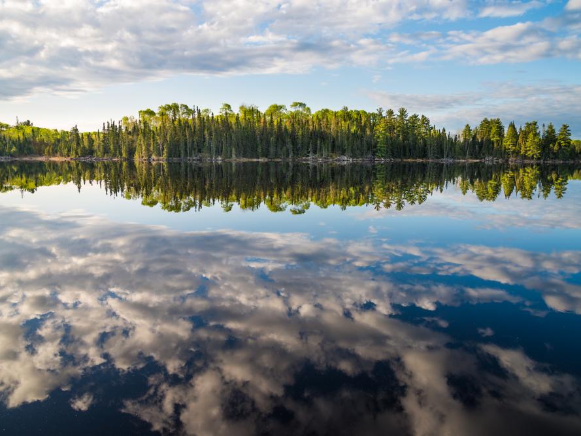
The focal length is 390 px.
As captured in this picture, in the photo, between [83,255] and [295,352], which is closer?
[295,352]

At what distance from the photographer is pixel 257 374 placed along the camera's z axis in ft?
22.9

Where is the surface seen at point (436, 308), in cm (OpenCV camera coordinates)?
(381, 236, 1004)

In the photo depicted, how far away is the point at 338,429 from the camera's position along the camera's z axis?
223 inches

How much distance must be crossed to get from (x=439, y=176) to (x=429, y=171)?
52.1 feet

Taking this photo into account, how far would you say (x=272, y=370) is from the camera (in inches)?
279

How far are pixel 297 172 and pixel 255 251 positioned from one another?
53.6m

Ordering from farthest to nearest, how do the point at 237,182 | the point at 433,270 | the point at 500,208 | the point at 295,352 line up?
the point at 237,182
the point at 500,208
the point at 433,270
the point at 295,352

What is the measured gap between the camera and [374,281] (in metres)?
12.0

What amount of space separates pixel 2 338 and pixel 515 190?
44472 mm

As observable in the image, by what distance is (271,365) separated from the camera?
7.27 m

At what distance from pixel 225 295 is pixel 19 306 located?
5350 mm

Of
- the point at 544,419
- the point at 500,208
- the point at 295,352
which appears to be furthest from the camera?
the point at 500,208

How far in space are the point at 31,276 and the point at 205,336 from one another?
25.5 ft

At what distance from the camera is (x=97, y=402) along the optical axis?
6333 millimetres

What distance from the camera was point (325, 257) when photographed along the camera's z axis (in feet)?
48.1

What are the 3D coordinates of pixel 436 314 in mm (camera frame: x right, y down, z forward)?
(3659, 2412, 9698)

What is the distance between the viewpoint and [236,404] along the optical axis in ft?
20.3

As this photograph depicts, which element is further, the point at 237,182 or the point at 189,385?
the point at 237,182

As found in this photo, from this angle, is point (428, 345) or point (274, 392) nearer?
point (274, 392)

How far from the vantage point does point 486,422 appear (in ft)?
19.2

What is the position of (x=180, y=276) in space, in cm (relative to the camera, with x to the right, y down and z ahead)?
(-355, 188, 1250)

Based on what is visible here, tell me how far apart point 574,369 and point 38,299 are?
42.2 feet
